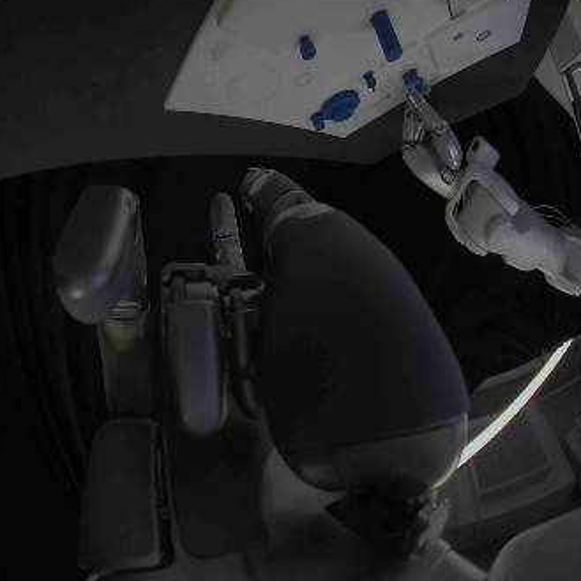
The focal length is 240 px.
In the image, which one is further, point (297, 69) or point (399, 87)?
point (399, 87)

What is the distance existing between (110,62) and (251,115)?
7.62 inches

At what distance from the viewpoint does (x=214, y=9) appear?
11.6cm

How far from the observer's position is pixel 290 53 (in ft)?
0.573

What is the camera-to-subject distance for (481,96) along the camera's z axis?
1.372ft

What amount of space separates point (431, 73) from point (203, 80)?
355 millimetres

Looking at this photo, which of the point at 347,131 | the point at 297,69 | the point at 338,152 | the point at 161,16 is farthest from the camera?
the point at 338,152

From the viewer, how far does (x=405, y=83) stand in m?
0.268

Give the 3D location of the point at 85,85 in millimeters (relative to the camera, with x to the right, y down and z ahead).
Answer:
(-180, -134, 124)

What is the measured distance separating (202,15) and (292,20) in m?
0.073

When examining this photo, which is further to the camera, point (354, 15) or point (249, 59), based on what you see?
point (249, 59)

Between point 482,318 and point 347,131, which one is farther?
point 482,318

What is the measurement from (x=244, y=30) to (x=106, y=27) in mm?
107

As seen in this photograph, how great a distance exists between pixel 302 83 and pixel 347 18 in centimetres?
11.1

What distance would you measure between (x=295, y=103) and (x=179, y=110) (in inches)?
6.34

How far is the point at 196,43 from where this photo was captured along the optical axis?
140 mm

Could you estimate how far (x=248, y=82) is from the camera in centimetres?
21.3

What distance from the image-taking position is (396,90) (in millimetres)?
312

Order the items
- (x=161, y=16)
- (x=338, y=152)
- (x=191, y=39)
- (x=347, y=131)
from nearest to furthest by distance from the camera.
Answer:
(x=161, y=16) → (x=191, y=39) → (x=347, y=131) → (x=338, y=152)

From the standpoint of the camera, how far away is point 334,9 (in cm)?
13.2

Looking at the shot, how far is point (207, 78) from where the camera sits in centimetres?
18.5

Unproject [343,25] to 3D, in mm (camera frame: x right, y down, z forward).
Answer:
(50, -186, 152)

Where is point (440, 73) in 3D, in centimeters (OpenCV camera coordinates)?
(26.1, -28.1, 28.2)
